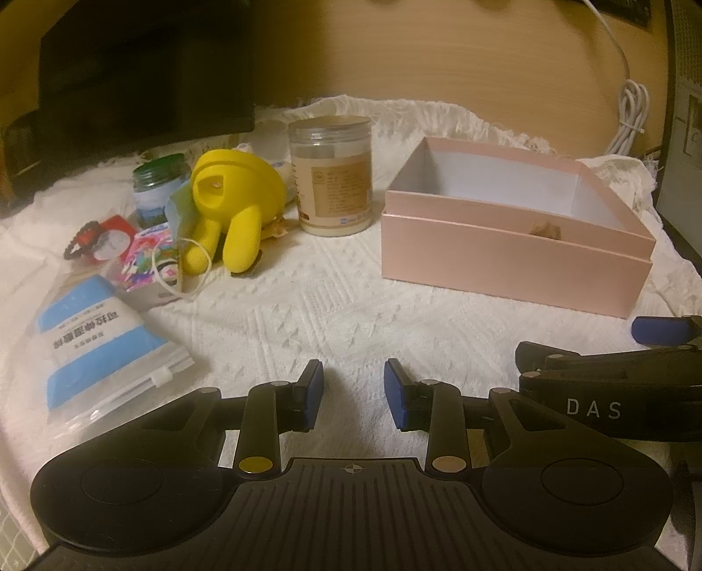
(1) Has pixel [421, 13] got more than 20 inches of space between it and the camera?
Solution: no
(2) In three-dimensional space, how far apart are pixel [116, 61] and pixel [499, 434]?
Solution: I get 26.7 inches.
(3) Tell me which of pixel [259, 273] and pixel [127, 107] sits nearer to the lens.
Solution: Looks like pixel [259, 273].
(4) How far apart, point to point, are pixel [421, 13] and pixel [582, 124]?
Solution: I get 10.7 inches.
